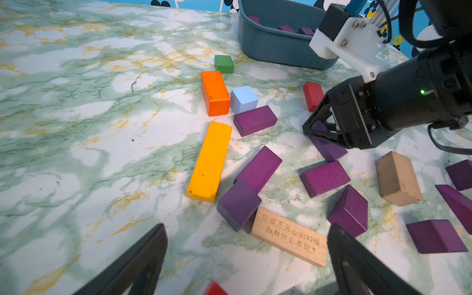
### Turn the image a quarter turn anticlockwise: which of the purple cube at pixel (435, 237) or the tan block at pixel (399, 185) is then nearer the left-hand edge?
the tan block

### If an object at the centre and the tan block at pixel (399, 185) were listed from left to right, would the tan block at pixel (399, 185) be listed after or before the centre object?
after

### A person stands across from the camera looking straight at it. To that person, is the purple brick at pixel (258, 119) on the right or left side of the purple cube at pixel (435, 237)?
right

### If a bug swapped left and right in a detector, which object would it wrongly call the right one, the tan block at pixel (399, 185) or the orange block at pixel (213, 88)?
the orange block

### Would you disagree or agree that, from the camera's view, the orange block at pixel (213, 88) is not on the gripper's right?
agree

